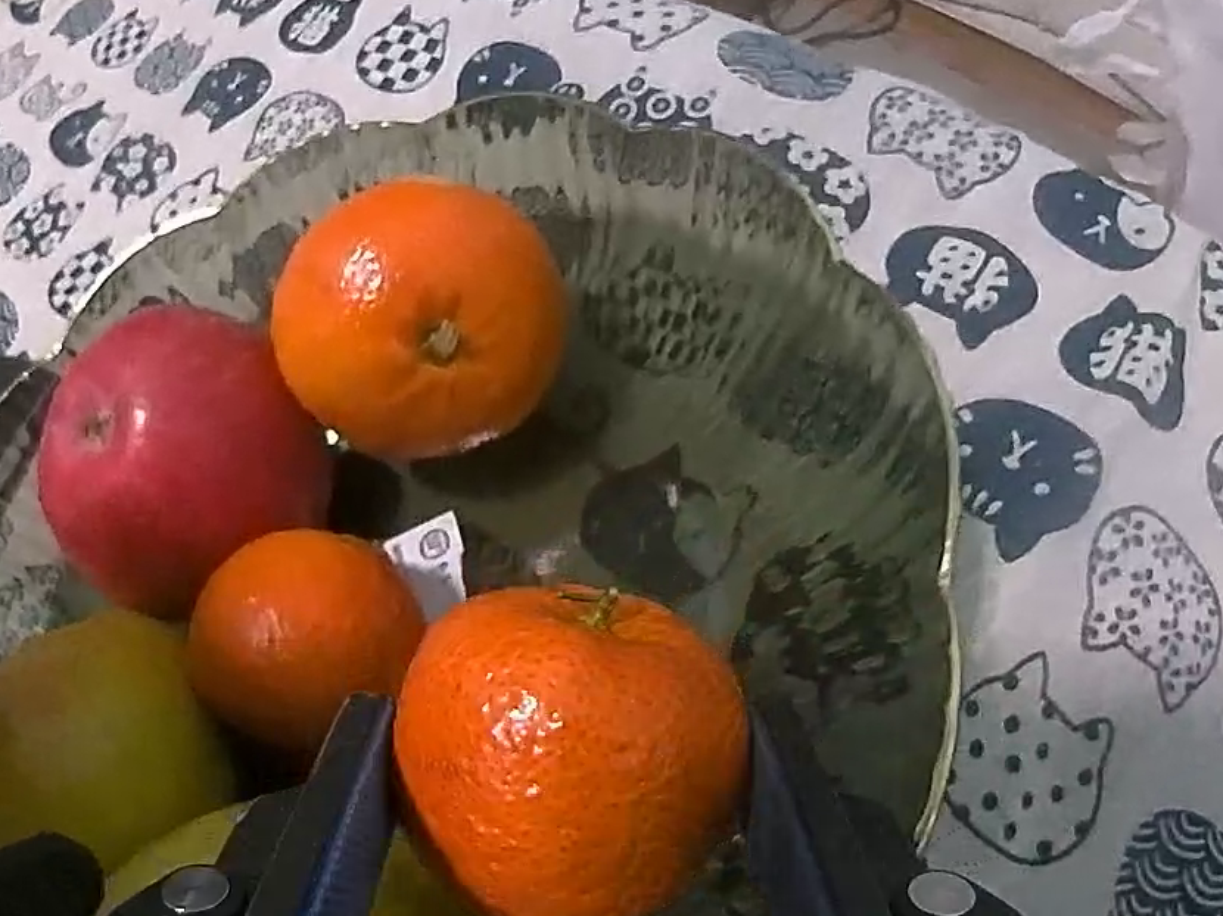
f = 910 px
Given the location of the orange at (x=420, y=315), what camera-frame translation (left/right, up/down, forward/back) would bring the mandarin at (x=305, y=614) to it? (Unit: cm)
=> Right by 2.0 centimeters, then up by 5.7 centimeters, then forward by 1.1 centimeters
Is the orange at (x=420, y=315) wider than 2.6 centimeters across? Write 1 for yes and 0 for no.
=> 1
